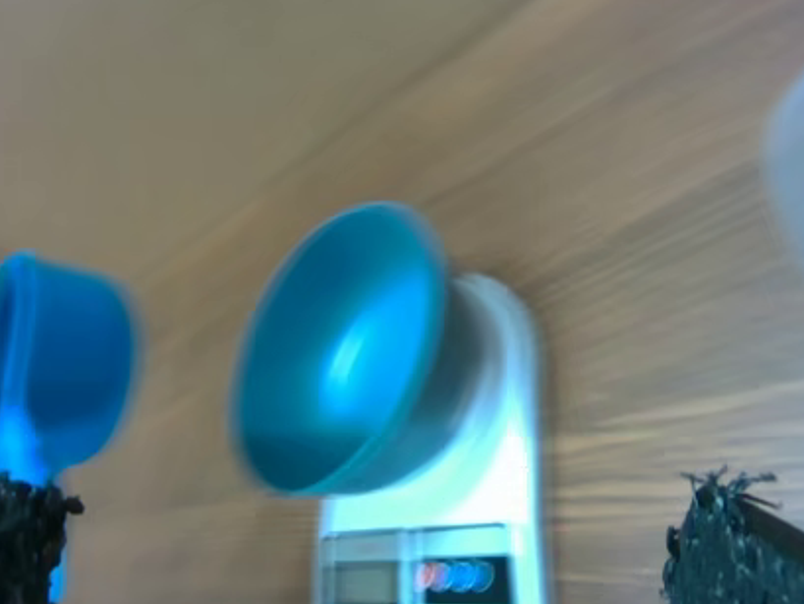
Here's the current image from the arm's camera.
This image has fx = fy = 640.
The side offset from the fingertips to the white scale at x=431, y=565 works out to 1 in right.
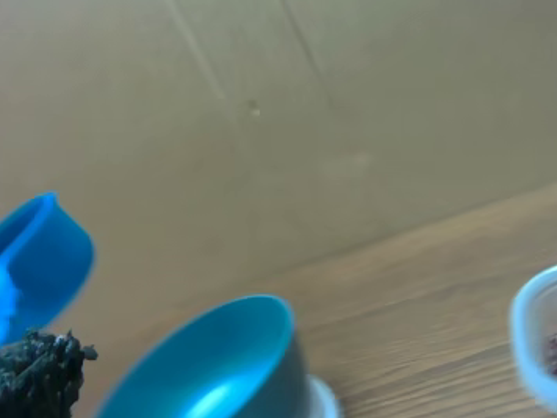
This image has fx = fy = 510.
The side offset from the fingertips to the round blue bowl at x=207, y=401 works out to 4 in left.
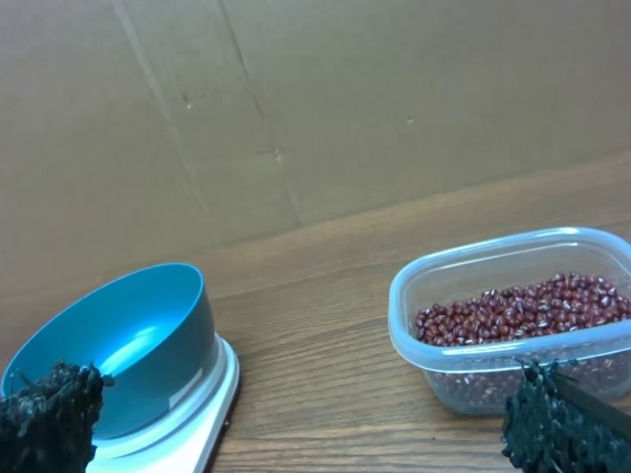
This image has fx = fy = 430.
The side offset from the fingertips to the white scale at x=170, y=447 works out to 4 in left.
